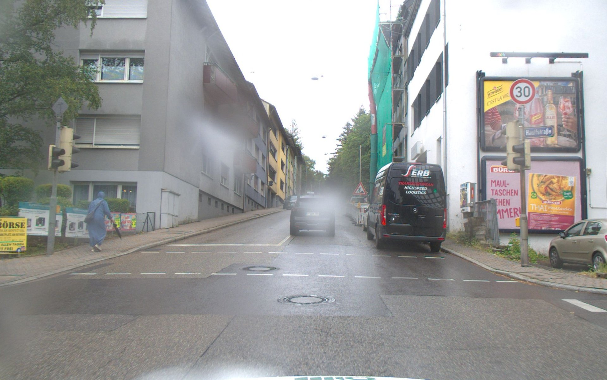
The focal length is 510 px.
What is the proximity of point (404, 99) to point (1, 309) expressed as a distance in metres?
29.7

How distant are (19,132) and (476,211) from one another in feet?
59.9

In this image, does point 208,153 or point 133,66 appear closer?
point 133,66

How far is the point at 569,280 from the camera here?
30.4 feet

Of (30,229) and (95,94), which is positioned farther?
(95,94)

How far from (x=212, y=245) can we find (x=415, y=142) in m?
15.9

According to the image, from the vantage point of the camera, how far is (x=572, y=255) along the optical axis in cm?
1492

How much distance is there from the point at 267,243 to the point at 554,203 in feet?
36.7

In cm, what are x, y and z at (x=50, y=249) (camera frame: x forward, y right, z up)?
(1351, -683, -158)

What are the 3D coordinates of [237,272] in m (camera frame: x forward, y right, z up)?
(10.15, -1.42, -1.62)

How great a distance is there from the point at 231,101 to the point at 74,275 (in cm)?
2256

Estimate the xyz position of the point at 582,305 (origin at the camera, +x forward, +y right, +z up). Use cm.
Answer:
(739, 397, -163)

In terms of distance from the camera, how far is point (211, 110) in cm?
3128

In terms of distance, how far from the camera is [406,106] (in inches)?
1319

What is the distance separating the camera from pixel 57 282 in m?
9.24

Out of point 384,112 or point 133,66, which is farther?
point 384,112

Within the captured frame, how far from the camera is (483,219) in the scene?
16.7 metres

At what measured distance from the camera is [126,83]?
22.7 metres

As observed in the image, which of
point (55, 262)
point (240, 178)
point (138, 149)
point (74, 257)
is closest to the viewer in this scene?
point (55, 262)

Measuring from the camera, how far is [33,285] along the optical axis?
884 cm

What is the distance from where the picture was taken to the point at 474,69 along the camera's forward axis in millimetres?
20526

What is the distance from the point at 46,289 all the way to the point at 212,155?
76.2 ft

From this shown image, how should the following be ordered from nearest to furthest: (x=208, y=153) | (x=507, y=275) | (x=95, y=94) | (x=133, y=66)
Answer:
1. (x=507, y=275)
2. (x=95, y=94)
3. (x=133, y=66)
4. (x=208, y=153)
